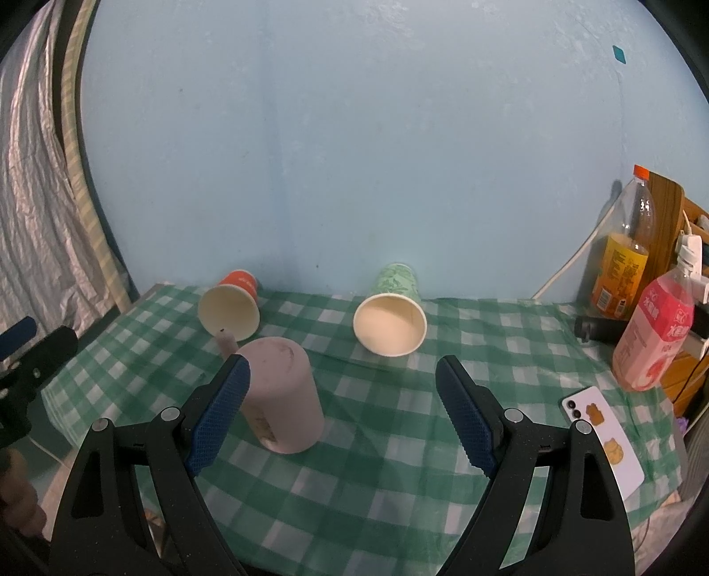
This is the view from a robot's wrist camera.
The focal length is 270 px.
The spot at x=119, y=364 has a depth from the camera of 0.314 metres.
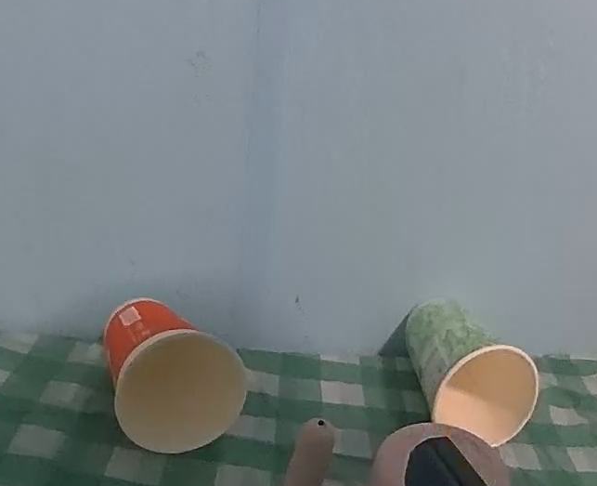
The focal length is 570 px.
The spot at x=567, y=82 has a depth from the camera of 0.449 metres.
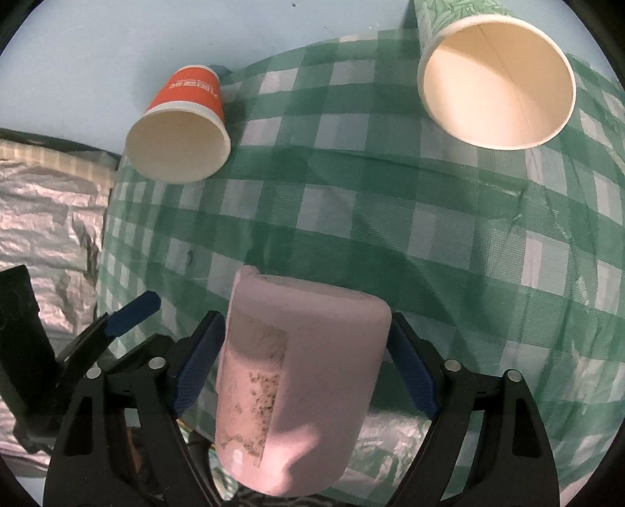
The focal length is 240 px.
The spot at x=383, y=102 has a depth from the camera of 0.132 metres.
